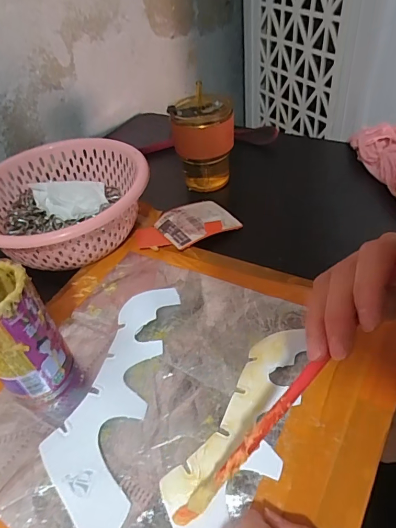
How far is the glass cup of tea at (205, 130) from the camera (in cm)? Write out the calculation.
Edges: (197, 80), (218, 190)
True size ≈ 16.3 cm
Size in the image = √((218 - 197)² + (190 - 80)²) = 112 px
Focal length ≈ 390 px
Distance from the camera = focal length × true size / size in the image = 390 × 16.3 / 112 = 56.8 cm
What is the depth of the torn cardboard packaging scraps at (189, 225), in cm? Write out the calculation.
Edges: (136, 244), (227, 211)
True size ≈ 12.9 cm
Size in the image = √((227 - 136)² + (244 - 211)²) = 97 px
Distance from the camera = focal length × true size / size in the image = 390 × 12.9 / 97 = 51.9 cm
